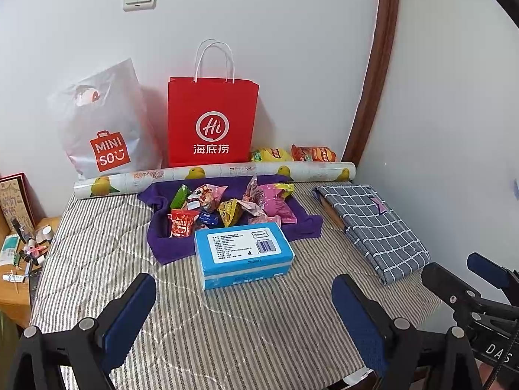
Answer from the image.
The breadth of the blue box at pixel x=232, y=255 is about 9.8 cm.
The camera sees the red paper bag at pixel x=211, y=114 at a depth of 52.4 cm.
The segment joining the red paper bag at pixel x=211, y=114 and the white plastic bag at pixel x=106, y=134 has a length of 26.2 cm.
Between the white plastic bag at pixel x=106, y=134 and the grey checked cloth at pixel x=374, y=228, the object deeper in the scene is the grey checked cloth.
